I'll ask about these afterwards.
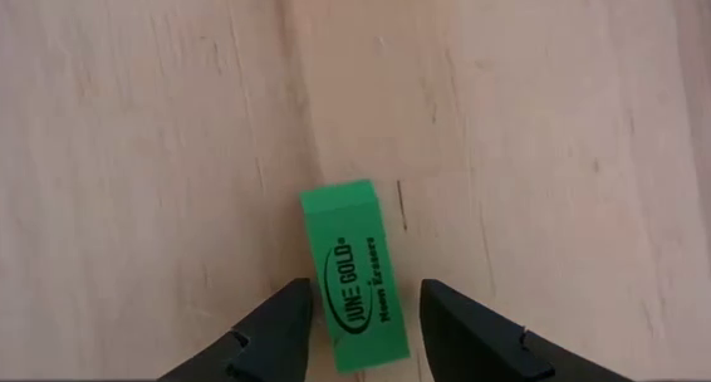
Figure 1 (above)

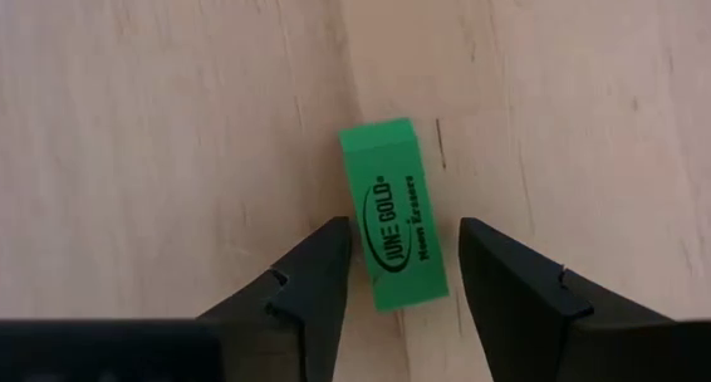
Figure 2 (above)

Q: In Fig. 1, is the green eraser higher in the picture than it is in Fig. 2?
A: no
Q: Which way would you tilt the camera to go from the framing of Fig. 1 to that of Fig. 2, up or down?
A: down
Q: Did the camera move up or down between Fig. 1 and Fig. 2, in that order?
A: down
